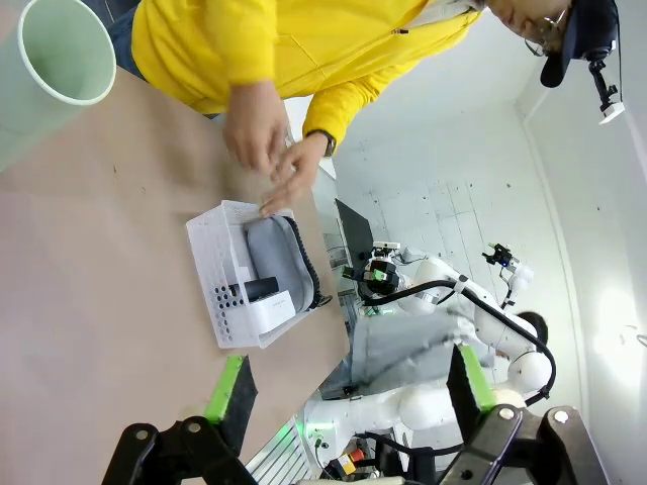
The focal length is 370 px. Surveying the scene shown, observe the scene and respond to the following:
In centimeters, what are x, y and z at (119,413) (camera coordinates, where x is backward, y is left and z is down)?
(-30.8, 20.9, 17.0)

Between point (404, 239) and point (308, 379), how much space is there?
9.610ft

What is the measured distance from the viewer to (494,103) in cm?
312.9

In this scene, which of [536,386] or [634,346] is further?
[634,346]

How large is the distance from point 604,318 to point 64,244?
3496mm

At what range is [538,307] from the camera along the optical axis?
3072mm

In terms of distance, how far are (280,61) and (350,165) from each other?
10.617 ft

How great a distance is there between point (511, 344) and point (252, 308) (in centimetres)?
73.8

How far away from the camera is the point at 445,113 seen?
3229 millimetres

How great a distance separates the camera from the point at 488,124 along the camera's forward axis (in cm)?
328.7

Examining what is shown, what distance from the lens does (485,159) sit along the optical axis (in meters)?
3.304

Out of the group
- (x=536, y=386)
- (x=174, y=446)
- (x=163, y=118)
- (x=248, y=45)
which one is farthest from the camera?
(x=536, y=386)

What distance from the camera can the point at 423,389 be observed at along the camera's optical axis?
92.8cm

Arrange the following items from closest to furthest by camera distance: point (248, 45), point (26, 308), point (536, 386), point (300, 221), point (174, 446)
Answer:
point (174, 446) < point (26, 308) < point (248, 45) < point (536, 386) < point (300, 221)

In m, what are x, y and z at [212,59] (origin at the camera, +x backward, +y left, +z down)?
(-0.557, 0.191, -0.327)

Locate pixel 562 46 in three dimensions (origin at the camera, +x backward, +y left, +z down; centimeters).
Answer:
(-43.5, -38.5, -32.4)

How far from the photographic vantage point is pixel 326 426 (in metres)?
0.972

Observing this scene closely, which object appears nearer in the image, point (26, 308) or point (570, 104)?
point (26, 308)

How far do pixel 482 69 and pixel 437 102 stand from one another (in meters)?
0.556

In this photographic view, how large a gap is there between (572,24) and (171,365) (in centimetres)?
75.6

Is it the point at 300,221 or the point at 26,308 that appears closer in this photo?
the point at 26,308

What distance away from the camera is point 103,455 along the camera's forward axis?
26.8cm

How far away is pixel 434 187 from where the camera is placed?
348.1 centimetres
